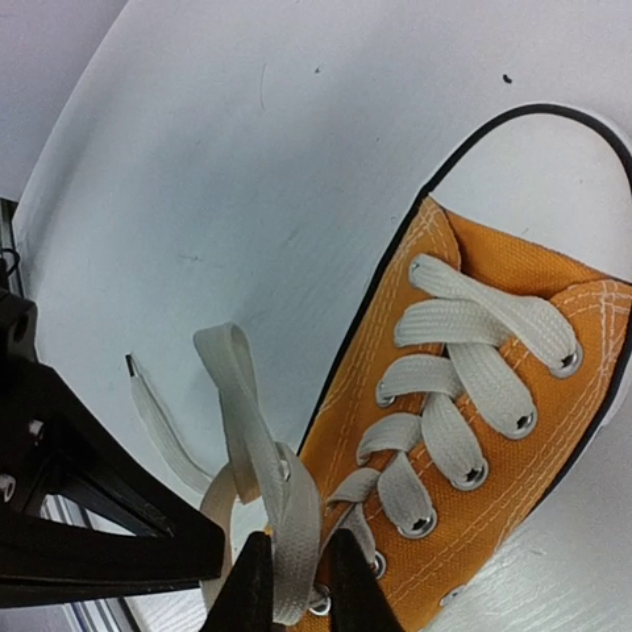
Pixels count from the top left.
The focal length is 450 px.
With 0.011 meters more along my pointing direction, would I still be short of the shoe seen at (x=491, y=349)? yes
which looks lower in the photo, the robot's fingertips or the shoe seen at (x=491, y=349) the robot's fingertips
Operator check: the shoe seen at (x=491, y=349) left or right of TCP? right
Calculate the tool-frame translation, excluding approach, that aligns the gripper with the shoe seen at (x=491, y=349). right 0.041 meters, then up 0.038 meters
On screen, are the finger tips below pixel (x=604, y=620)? no
